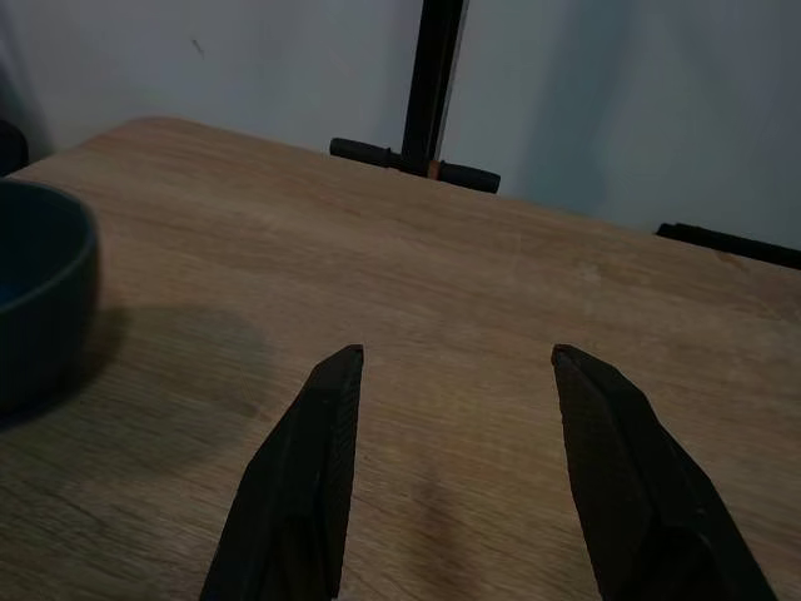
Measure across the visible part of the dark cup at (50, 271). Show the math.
Real size ≈ 8.1 cm
Endpoints: (50, 188), (50, 390)
Size in the image = 390 - 188 = 202 px
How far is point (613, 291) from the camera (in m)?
0.315
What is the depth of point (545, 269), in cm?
32.4
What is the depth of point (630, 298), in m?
0.311
